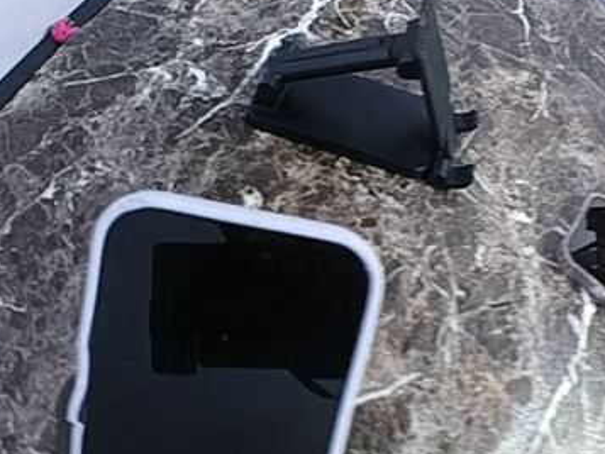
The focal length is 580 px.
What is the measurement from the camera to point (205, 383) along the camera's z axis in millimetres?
150

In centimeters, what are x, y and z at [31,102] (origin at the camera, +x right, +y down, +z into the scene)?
(-16.8, -7.8, 32.9)

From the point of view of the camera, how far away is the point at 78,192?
296 millimetres

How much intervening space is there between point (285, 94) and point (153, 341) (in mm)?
238

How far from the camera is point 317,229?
5.69 inches

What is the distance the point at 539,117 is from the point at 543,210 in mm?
95

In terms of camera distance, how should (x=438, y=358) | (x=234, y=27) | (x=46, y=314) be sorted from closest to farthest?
(x=46, y=314), (x=438, y=358), (x=234, y=27)

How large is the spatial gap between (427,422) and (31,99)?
295 mm

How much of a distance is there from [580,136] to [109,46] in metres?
0.350

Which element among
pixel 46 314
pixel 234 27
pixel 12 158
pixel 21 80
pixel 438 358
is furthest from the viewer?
pixel 234 27

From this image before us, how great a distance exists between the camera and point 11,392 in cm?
22.6

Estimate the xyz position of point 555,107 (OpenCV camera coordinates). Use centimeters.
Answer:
(19.8, -9.2, 41.9)

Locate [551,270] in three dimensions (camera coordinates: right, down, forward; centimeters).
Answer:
(14.7, 2.5, 32.1)

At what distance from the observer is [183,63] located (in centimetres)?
37.3

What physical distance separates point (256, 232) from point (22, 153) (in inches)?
8.82

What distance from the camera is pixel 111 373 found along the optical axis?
148 mm

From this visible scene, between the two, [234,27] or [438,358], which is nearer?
[438,358]

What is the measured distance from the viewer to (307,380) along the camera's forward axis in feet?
0.493

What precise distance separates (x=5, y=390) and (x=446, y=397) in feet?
0.665

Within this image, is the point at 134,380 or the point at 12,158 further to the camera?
the point at 12,158

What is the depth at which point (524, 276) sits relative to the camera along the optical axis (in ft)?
1.035

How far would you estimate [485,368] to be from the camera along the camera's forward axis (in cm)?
27.7

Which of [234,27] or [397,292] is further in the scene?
[234,27]
